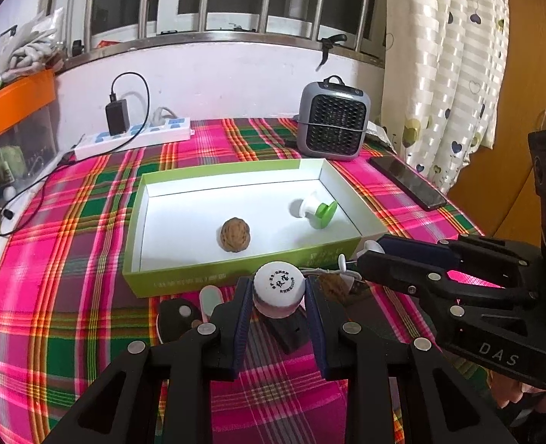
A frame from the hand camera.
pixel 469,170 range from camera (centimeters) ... 73
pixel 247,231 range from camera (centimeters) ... 21
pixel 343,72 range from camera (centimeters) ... 52
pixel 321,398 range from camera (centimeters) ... 13
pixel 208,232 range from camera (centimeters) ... 23
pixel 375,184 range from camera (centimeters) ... 35
